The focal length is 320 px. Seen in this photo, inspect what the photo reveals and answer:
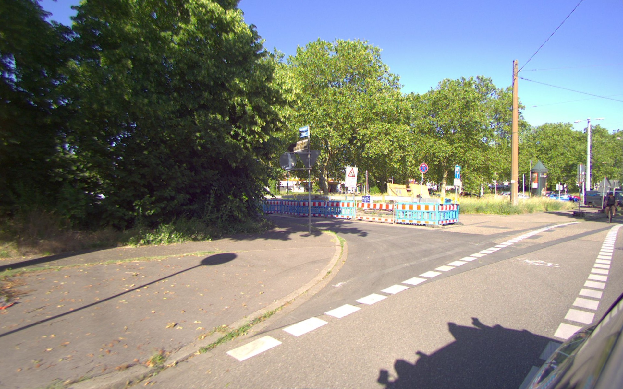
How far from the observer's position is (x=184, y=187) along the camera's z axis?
10.3m

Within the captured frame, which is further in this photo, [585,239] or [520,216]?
[520,216]

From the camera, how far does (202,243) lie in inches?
312

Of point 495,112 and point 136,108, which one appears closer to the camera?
point 136,108

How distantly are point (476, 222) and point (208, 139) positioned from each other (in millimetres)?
14030

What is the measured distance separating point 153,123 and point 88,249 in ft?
11.8

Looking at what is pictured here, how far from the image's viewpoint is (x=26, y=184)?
27.4ft

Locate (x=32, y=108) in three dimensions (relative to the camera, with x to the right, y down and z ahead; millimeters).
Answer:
(-8461, -2448, 9914)

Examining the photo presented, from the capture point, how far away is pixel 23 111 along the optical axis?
8914 mm

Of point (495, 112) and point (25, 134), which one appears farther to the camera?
point (495, 112)

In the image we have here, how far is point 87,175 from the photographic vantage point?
380 inches

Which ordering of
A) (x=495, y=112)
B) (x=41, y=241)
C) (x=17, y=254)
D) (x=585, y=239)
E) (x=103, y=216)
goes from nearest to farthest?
(x=17, y=254) < (x=41, y=241) < (x=103, y=216) < (x=585, y=239) < (x=495, y=112)

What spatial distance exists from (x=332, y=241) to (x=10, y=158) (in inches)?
350

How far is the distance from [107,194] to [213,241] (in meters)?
3.15

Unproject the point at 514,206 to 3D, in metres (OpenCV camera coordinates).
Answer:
(13.78, 1.04, 21.43)

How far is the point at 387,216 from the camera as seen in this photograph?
19856 millimetres

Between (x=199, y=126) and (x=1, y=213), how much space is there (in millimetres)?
4886

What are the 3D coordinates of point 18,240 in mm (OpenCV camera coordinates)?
(-6324, 1037, 7048)

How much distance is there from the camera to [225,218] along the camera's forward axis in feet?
34.5

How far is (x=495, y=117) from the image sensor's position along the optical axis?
138ft

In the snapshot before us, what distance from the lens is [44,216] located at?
7514 mm

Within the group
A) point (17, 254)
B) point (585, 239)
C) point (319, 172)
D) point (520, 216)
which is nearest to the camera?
point (17, 254)

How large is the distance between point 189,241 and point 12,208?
3.83 meters
